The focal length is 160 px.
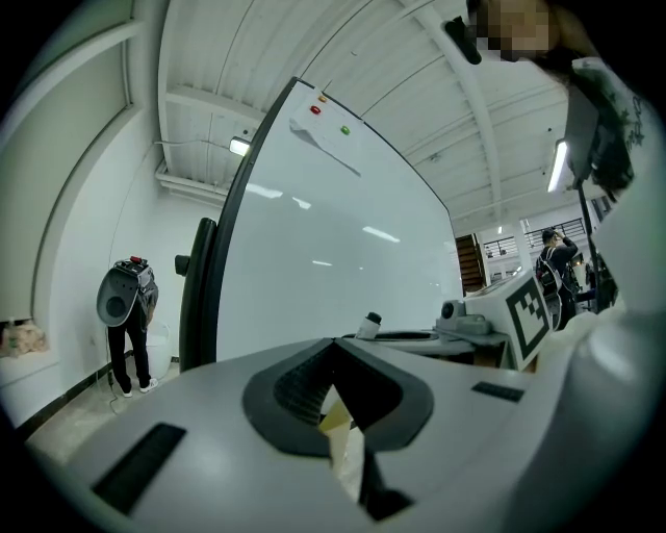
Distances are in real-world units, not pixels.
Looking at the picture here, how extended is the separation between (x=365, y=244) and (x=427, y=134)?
6.716 feet

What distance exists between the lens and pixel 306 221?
240 mm

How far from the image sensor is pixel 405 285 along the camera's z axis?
15.34 inches

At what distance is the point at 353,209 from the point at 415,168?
2.27m

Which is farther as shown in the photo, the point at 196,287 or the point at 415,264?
the point at 415,264

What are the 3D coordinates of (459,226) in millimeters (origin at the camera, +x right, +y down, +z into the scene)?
(3003, -920, 3095)

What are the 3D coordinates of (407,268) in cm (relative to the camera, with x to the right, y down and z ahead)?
(20.6, 0.8, 41.1)

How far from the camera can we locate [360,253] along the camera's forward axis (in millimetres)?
303

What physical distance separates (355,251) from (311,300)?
0.422ft

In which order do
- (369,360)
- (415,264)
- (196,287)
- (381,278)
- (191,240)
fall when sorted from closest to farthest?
(369,360)
(196,287)
(381,278)
(415,264)
(191,240)

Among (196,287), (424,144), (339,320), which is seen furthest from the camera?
(424,144)

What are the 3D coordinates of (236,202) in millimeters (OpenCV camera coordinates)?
(-124, -81, 176)

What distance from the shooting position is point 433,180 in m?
2.00

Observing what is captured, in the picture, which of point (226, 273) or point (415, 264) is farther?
point (415, 264)

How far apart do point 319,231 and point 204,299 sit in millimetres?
187

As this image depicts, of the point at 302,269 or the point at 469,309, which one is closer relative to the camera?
the point at 469,309

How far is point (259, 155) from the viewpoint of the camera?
0.20 metres

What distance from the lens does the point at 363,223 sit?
0.33m

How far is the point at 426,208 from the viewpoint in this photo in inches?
24.55

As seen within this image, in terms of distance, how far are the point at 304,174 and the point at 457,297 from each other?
37.37 inches

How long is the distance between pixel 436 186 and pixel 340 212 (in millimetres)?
2717

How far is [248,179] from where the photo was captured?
190 mm

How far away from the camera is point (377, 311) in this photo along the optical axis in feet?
1.00
